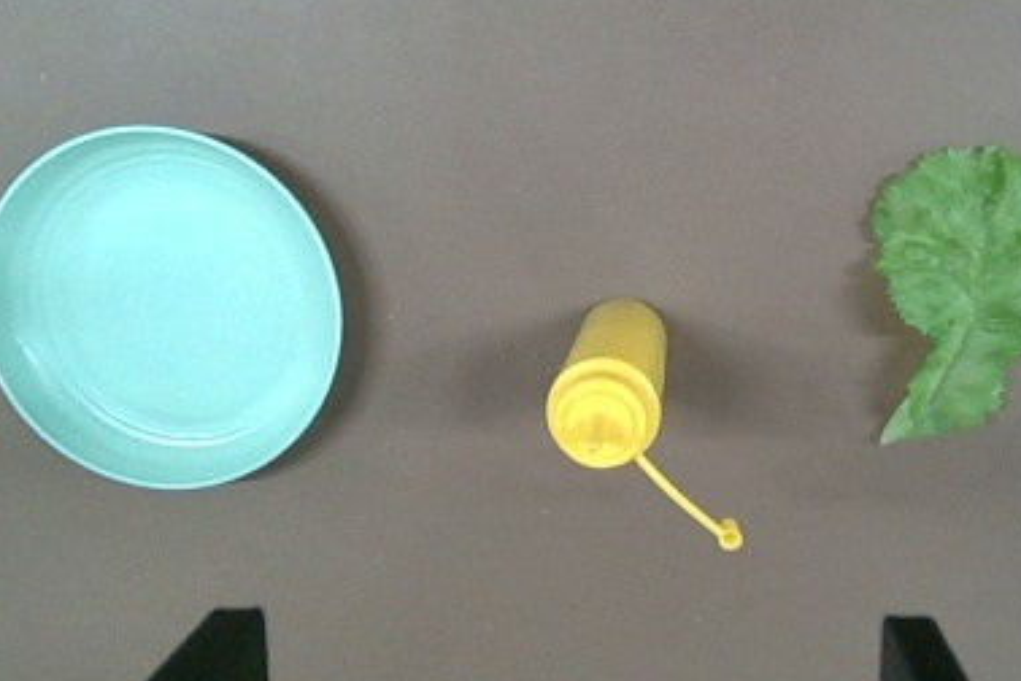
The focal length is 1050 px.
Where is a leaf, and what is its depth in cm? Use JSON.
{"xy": [989, 266], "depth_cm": 54.8}
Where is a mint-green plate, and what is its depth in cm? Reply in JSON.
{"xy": [155, 287], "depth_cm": 57.2}
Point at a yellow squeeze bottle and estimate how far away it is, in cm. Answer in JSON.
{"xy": [606, 395], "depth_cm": 42.5}
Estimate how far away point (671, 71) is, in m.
0.549
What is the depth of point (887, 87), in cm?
54.7
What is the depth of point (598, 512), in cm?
59.3
